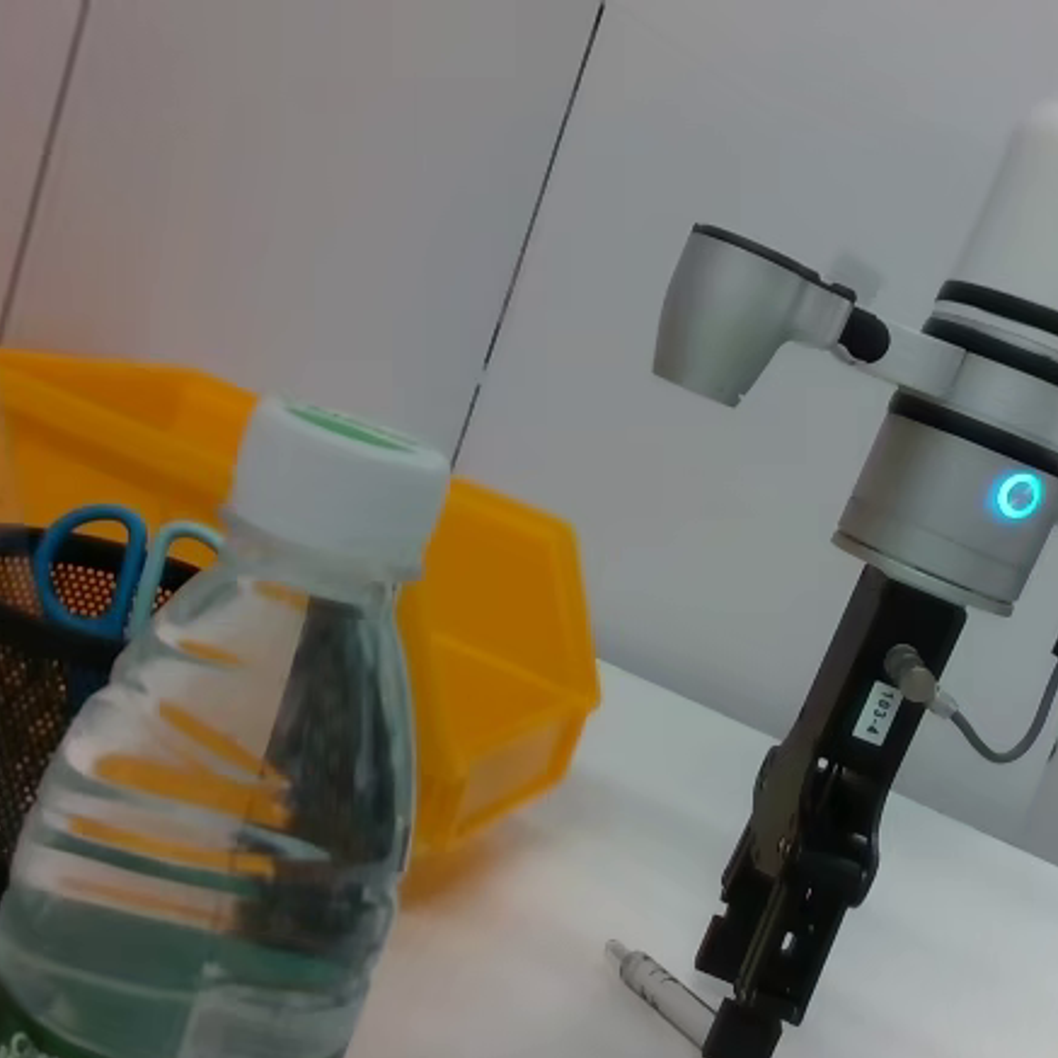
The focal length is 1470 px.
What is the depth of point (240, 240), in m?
0.653
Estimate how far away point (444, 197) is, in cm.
79.9
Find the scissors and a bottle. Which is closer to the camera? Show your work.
Scissors: at (136, 558), depth ≈ 38.4 cm
Bottle: at (192, 930), depth ≈ 21.3 cm
Depths: 21.3 < 38.4
Closer to the camera: bottle
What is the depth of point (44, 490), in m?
0.488
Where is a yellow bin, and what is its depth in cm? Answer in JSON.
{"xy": [144, 437], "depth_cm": 46.6}
